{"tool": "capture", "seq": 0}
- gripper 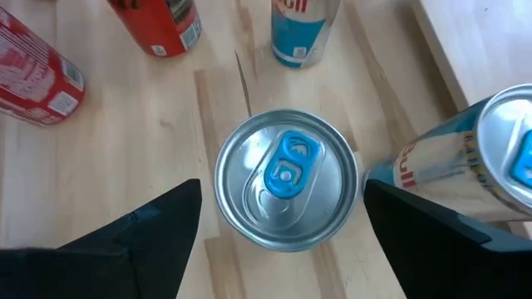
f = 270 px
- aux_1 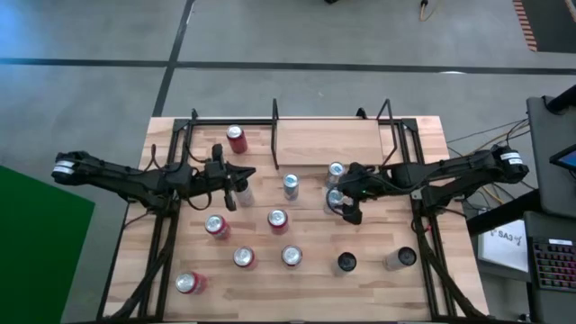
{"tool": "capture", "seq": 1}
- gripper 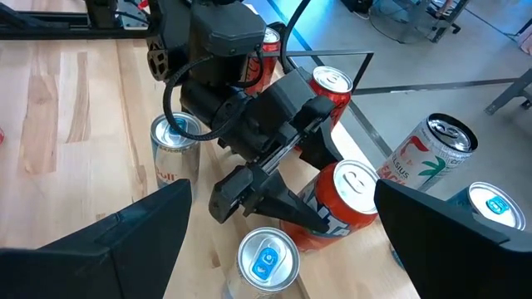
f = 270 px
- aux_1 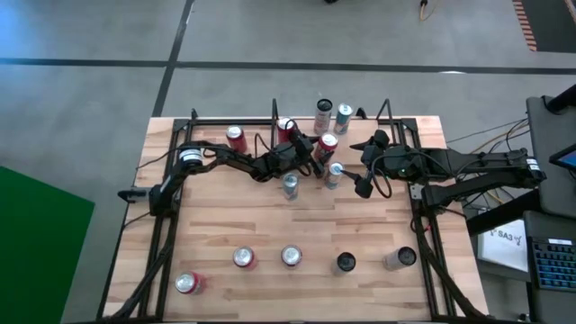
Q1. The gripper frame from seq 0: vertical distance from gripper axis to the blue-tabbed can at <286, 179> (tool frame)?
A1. Offset is 1.3 cm up.

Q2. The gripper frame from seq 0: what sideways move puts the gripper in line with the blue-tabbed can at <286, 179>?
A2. 0.3 cm to the left or so.

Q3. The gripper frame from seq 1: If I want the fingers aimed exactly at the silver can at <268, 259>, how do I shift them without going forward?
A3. Adjust 0.7 cm to the left and 10.7 cm down.

